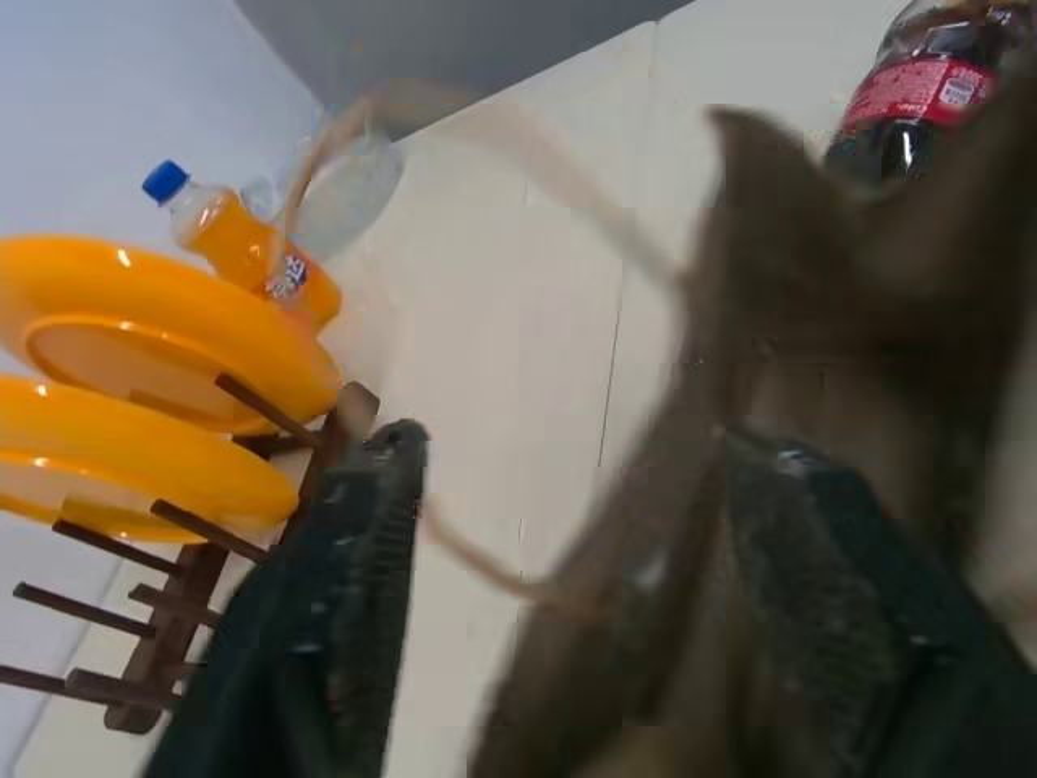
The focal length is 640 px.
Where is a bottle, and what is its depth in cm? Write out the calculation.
Pixel: (211, 219)
Endpoints: (153, 172), (326, 322)
Apparent size = √((326 − 153)² + (322 − 172)²) = 229 px
Physical size ≈ 15.3 cm
Distance from the camera = focal length × physical size / apparent size = 640 × 15.3 / 229 = 42.8 cm
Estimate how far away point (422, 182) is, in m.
0.56
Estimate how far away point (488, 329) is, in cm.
39.2
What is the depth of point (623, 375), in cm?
31.3
